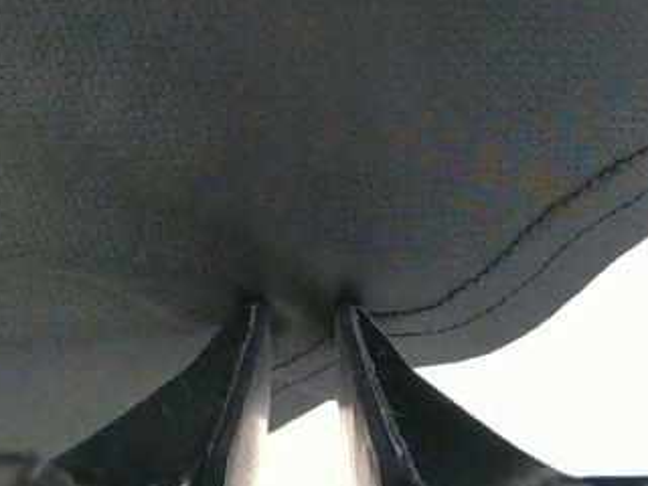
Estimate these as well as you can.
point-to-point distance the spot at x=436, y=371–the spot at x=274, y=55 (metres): 0.088
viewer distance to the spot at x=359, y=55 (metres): 0.110
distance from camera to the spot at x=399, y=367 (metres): 0.111
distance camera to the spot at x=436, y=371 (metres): 0.171
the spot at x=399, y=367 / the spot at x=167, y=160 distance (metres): 0.046
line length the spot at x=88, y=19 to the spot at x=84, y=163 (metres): 0.024
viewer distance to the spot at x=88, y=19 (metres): 0.101
